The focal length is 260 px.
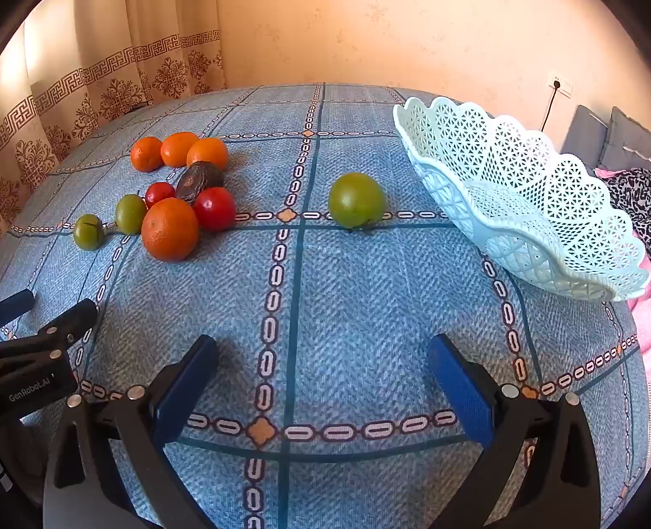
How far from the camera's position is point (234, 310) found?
121mm

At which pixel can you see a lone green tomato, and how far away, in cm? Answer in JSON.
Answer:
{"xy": [356, 200], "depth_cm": 13.8}

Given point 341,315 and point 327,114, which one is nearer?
point 341,315

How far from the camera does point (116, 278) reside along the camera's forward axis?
5.10 inches

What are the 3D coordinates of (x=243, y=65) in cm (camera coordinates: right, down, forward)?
(-33.7, -83.0, 78.8)

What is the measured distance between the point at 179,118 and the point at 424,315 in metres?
0.398

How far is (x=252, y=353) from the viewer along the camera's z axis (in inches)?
4.26

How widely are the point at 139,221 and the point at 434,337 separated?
0.198 meters

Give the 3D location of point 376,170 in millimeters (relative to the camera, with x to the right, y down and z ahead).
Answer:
(41, -76, 195)

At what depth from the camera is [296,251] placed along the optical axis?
0.145 m

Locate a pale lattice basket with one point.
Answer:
[528, 225]

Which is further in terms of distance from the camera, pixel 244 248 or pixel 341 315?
pixel 244 248

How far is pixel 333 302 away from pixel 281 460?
0.253ft

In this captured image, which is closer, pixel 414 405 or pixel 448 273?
pixel 414 405

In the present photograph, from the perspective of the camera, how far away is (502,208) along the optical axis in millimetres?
163

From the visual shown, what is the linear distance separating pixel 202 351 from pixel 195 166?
0.135 m

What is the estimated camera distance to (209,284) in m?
0.130

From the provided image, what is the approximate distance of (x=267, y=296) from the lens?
12.7cm

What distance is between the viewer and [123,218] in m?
0.141
